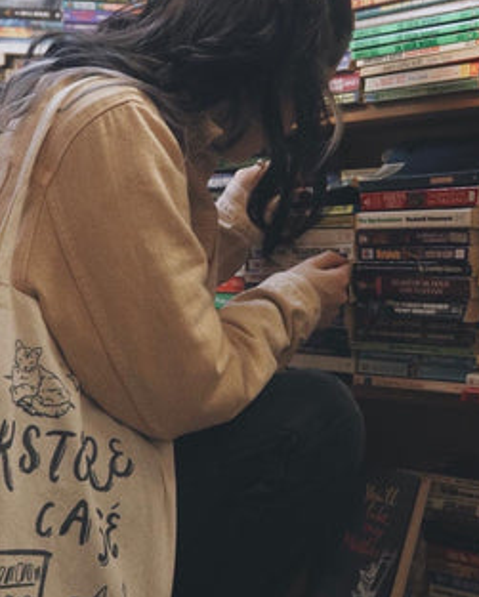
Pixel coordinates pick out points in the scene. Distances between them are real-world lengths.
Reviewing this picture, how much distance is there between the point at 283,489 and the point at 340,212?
45 centimetres

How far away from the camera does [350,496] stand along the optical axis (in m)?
1.24

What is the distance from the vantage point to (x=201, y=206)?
116 centimetres

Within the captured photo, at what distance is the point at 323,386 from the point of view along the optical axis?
1226 mm

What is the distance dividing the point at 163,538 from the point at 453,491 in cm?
57

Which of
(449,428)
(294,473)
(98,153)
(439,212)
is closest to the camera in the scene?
(98,153)

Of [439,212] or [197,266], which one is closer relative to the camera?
[197,266]

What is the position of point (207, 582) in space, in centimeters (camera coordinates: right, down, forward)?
(-3, 30, 116)

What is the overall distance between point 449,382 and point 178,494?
0.42 m

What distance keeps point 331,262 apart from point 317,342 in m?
0.20

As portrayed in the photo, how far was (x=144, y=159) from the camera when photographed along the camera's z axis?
3.19 ft

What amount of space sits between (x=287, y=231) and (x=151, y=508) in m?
0.58

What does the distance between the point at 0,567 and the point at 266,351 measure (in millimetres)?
341

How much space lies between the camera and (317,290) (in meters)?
1.26

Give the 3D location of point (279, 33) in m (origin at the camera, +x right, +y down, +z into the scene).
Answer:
(0.04, -0.27, 1.11)

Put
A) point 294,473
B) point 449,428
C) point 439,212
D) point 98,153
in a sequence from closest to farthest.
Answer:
point 98,153 → point 294,473 → point 439,212 → point 449,428

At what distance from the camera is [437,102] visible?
4.50 ft

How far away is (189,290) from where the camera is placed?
3.27ft

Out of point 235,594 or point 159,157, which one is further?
point 235,594

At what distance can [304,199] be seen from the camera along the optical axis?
1472 mm

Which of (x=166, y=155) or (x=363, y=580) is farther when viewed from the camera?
(x=363, y=580)

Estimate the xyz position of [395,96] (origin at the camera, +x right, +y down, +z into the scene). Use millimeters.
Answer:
(196, -253, 1394)

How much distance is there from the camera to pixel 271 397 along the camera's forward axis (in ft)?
3.90
